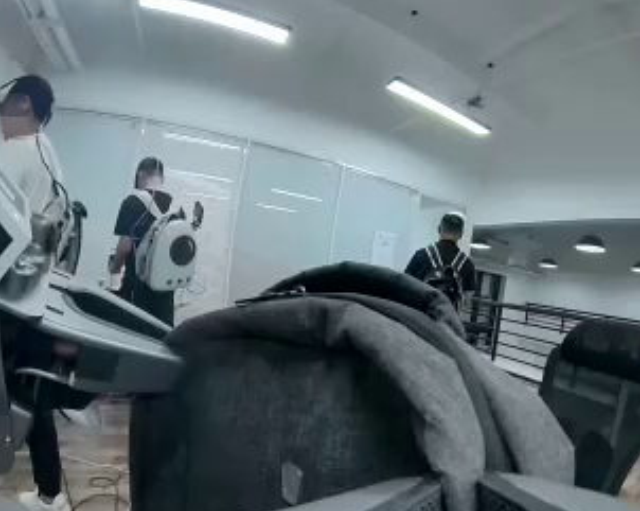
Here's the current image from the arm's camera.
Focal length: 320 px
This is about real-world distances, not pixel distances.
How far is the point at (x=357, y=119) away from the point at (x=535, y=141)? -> 2.43 m.
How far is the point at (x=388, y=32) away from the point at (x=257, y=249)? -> 2.73 m.
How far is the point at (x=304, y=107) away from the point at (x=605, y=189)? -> 3.69 m.
